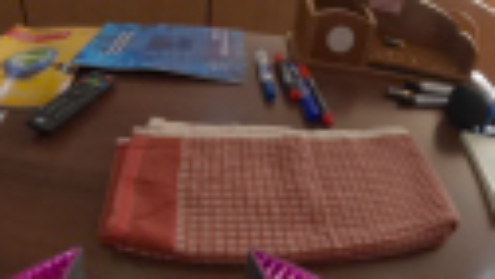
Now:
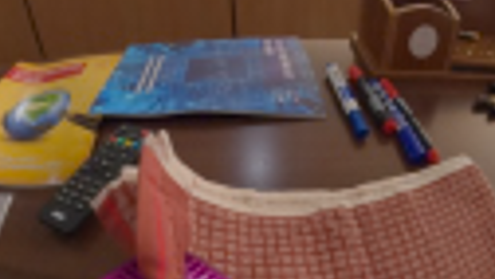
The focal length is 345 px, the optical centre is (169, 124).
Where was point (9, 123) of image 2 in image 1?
[7, 66]
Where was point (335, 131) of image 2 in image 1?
[252, 93]
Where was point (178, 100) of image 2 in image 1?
[137, 60]
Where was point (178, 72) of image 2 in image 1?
[141, 43]
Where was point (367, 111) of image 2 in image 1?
[280, 83]
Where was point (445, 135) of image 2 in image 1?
[345, 108]
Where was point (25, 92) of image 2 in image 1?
[21, 46]
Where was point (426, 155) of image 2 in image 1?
[320, 116]
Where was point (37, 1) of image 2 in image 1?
out of view
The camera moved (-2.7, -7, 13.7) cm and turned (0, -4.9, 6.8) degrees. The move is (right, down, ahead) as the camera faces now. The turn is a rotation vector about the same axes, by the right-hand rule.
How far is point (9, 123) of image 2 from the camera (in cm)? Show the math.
Same point in image 1: (7, 66)
Lens distortion: too large to triangulate
Depth by eye ≈ 43.7 cm
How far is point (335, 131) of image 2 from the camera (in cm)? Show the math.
Same point in image 1: (252, 93)
Lens distortion: too large to triangulate
Depth by eye ≈ 34.5 cm
